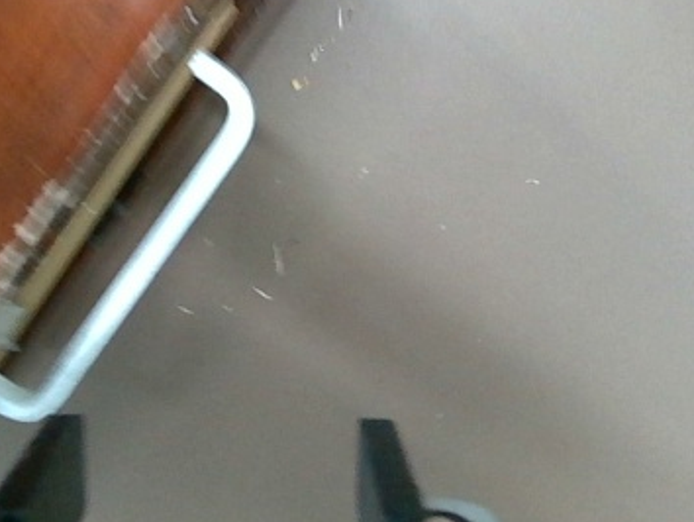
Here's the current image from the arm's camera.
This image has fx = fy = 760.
[request] What's the lateral misalignment of the handle at (x=146, y=261) relative to the jaws?
[reply] 3.4 centimetres to the left
[request] Estimate how much forward motion is left before the fingertips draw even with the handle at (x=146, y=261).
[reply] 12.1 centimetres
